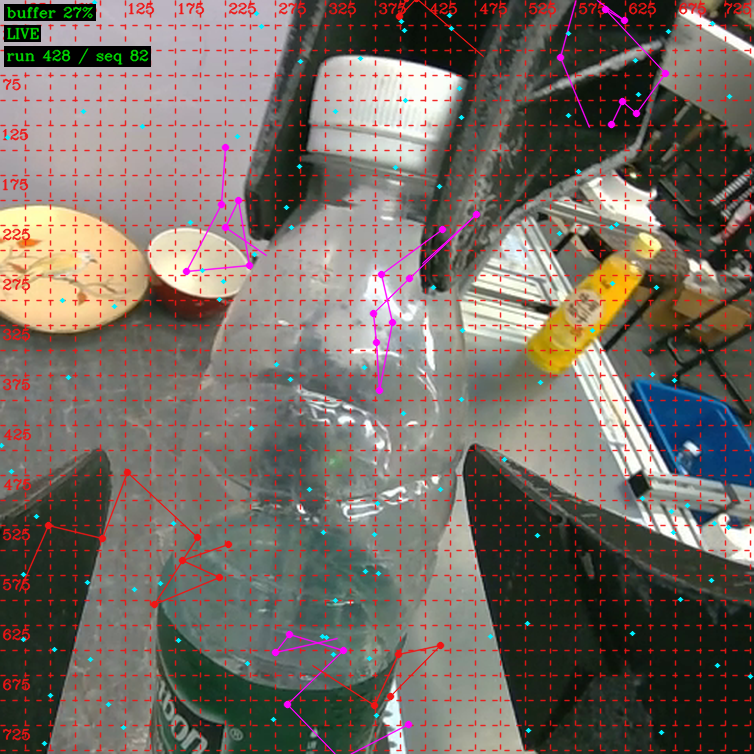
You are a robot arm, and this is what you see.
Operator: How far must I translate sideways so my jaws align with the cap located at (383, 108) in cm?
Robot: Right 1.8 cm
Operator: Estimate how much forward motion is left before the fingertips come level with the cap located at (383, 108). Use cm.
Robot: ~2.4 cm
